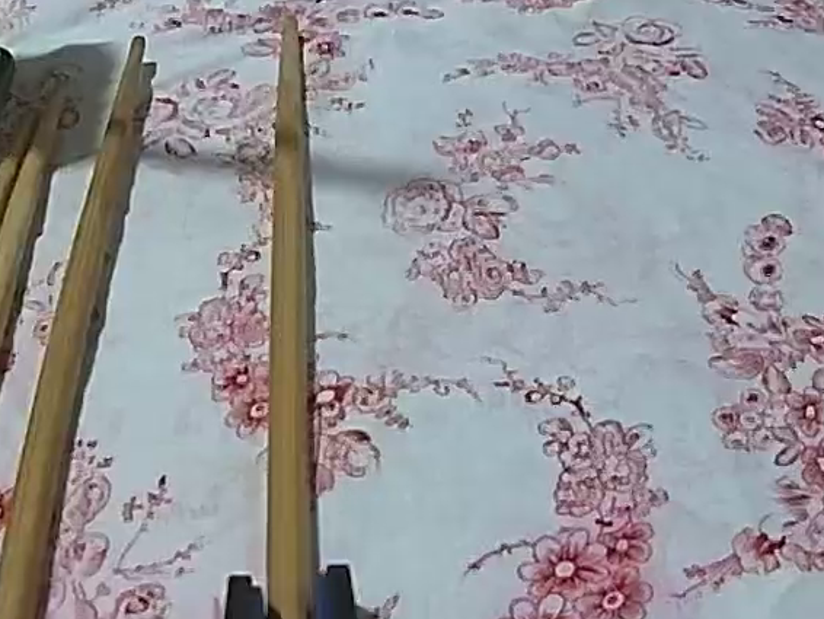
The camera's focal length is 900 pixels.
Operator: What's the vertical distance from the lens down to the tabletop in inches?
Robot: It's 4.9 in up.
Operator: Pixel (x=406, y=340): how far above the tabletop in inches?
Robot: Its height is 0.0 in.
